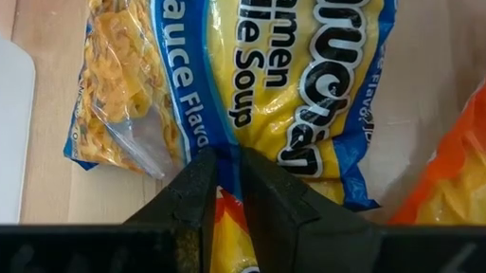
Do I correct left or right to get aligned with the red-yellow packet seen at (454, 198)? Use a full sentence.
With the gripper as reference, the red-yellow packet seen at (454, 198) sits to the right.

